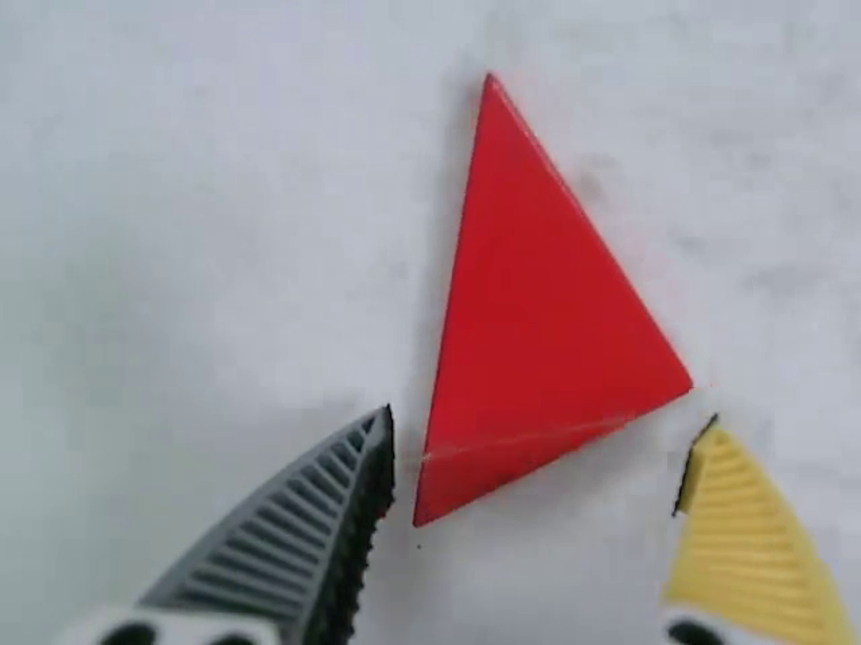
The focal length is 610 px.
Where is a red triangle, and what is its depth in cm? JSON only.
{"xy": [537, 309], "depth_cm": 11.6}
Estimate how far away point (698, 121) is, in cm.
10.9
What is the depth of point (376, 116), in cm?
11.5
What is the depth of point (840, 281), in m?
0.12
